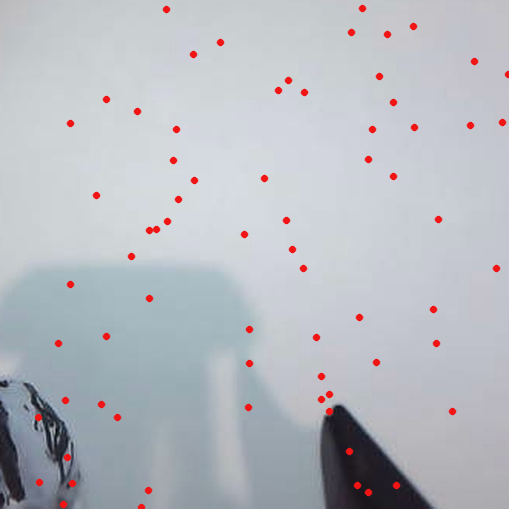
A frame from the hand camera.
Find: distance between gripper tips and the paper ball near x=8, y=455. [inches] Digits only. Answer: 4.5
